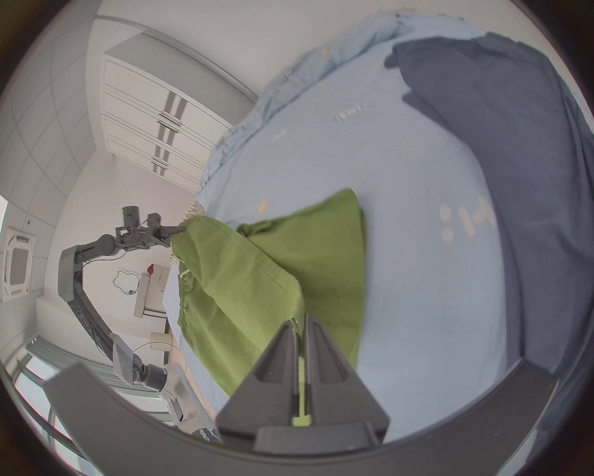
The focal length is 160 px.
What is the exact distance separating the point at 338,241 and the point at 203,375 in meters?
0.406

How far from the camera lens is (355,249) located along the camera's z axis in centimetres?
13.5

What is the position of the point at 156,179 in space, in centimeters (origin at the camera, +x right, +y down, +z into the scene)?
(-208.6, -87.8, 183.5)

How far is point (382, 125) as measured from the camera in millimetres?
174

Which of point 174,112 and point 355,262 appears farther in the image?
point 174,112

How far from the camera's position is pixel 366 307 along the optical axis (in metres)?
0.122

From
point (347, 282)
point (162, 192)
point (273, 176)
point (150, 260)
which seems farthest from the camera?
point (150, 260)

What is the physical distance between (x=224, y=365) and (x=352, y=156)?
363mm

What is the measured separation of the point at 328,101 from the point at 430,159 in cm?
29.6

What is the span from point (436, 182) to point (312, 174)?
171mm

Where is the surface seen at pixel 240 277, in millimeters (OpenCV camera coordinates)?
(-65, 46, 180)

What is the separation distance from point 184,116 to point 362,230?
5.585ft

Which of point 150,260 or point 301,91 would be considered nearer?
point 301,91

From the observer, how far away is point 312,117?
311mm

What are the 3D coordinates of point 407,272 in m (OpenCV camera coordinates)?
(0.090, 0.028, 0.111)

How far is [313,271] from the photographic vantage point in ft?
0.478

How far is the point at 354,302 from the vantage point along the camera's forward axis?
0.123 m

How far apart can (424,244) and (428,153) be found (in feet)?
0.321

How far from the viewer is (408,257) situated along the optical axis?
115 millimetres

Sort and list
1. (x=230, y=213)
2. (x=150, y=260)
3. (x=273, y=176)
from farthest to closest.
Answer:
(x=150, y=260), (x=230, y=213), (x=273, y=176)

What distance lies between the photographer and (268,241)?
0.660ft

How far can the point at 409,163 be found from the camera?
0.446 feet
